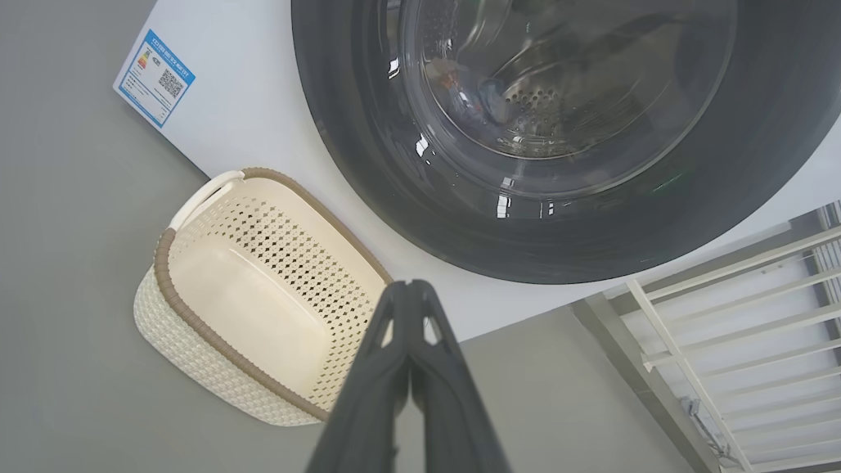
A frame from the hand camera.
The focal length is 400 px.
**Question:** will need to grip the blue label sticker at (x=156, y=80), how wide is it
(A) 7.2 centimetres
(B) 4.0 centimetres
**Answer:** (A) 7.2 centimetres

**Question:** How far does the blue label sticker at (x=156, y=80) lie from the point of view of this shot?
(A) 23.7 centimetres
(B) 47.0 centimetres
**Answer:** (B) 47.0 centimetres

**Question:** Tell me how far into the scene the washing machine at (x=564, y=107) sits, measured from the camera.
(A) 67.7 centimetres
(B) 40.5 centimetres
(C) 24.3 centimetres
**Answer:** (B) 40.5 centimetres

